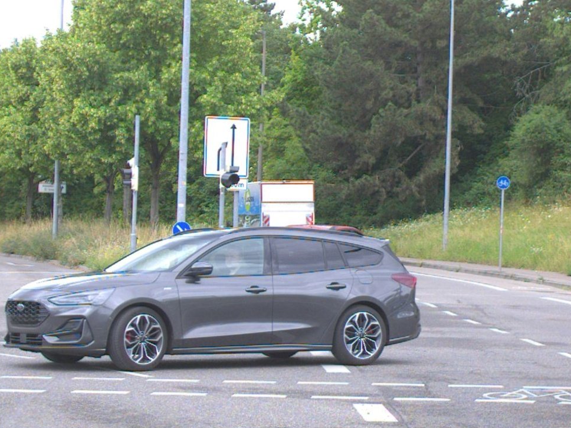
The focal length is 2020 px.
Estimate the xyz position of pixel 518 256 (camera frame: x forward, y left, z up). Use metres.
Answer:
(72.34, -8.34, -1.49)

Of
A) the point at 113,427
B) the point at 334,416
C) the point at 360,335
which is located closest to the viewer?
the point at 113,427

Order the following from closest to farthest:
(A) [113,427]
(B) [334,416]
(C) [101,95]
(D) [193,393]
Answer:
(A) [113,427] < (B) [334,416] < (D) [193,393] < (C) [101,95]

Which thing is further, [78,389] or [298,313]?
[298,313]

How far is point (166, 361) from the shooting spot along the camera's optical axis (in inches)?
795

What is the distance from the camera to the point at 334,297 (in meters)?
21.3

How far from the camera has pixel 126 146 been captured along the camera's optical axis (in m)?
62.6

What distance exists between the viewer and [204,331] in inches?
805

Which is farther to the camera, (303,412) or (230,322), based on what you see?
(230,322)

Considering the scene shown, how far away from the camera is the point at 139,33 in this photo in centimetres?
6416

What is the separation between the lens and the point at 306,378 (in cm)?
1981

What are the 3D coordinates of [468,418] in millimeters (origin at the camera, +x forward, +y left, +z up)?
(15674, -1423, -1579)

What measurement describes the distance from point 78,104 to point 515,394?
160 feet

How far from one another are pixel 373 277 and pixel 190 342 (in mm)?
2369

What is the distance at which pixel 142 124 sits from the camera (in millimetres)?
62155

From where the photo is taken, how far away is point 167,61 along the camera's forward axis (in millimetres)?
64178

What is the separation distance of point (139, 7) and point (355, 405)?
47746 millimetres

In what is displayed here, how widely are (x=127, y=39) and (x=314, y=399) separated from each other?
48.2m

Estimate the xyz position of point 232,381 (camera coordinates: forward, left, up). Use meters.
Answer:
(19.31, 0.50, -1.59)

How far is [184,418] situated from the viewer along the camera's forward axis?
15224 millimetres

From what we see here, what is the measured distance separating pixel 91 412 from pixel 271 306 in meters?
5.47

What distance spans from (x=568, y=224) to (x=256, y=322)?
195 ft
